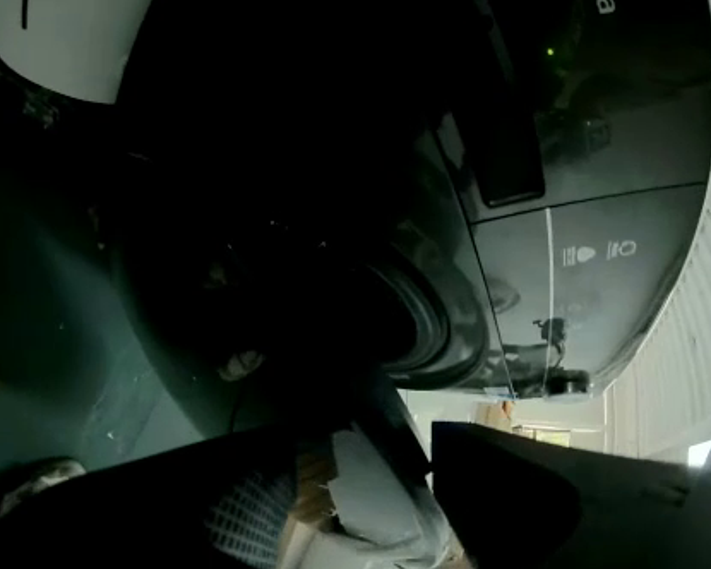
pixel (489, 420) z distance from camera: 370.0 centimeters.
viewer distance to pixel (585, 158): 8.4 centimeters.
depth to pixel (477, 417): 377.6 centimeters.
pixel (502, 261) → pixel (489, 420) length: 473.5 centimeters.
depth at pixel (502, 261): 14.6 centimeters.
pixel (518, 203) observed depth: 11.4 centimeters.
